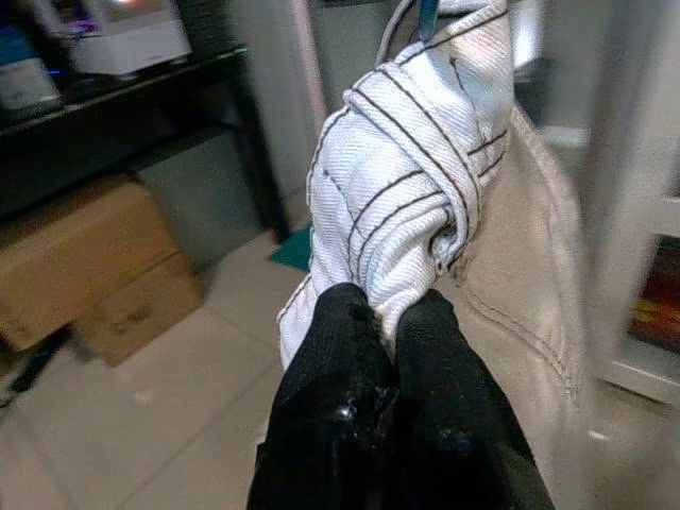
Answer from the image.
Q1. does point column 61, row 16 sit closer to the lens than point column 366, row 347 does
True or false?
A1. False.

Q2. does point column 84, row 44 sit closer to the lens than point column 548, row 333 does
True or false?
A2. False.

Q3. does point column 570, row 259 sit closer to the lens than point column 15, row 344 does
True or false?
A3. True.

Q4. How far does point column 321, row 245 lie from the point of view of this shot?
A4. Close to 4.2 in.

